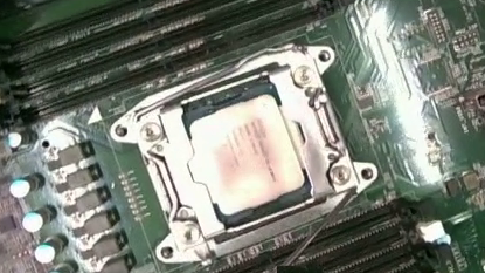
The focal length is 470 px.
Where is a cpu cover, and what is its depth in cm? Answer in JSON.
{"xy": [174, 156], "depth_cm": 19.6}
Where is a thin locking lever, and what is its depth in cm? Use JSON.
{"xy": [318, 229], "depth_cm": 20.5}
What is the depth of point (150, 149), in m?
0.196
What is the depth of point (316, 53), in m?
0.207
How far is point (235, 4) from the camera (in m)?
0.204
